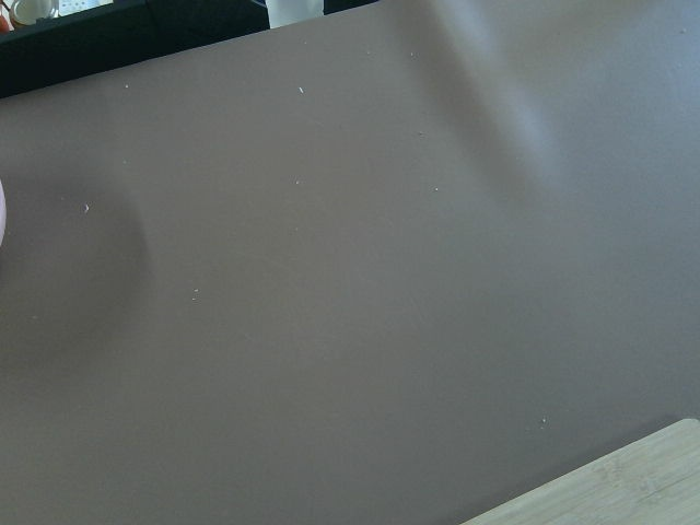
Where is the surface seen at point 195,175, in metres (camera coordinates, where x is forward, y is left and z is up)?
(0.455, 0.139, 0.080)

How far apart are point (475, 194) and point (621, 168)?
0.14m

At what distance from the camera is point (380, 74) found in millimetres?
491

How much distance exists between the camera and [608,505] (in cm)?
37.3

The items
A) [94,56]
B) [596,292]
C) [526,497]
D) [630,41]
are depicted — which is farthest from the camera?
[630,41]

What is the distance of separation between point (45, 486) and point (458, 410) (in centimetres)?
32.3

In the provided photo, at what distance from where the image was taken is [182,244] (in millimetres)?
441

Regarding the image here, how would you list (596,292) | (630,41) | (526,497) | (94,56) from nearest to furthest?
(526,497), (596,292), (94,56), (630,41)

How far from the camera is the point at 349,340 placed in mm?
416

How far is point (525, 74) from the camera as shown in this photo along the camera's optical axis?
498 mm

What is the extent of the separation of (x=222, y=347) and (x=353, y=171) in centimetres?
19.2

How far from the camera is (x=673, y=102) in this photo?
49.6 centimetres

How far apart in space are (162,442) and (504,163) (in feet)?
1.24

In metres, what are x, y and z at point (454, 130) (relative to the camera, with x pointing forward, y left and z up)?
(0.477, -0.097, 0.126)

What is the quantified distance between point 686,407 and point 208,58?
52.3 cm

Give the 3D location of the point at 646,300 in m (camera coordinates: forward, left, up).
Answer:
(0.438, -0.255, -0.030)

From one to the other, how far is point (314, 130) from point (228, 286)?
16.4 cm

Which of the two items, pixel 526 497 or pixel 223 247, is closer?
pixel 526 497

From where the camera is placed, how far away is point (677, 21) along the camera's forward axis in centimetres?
52.6

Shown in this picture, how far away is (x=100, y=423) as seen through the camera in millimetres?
398

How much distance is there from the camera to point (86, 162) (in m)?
0.45

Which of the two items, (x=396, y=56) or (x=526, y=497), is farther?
(x=396, y=56)

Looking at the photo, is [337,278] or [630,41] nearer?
[337,278]
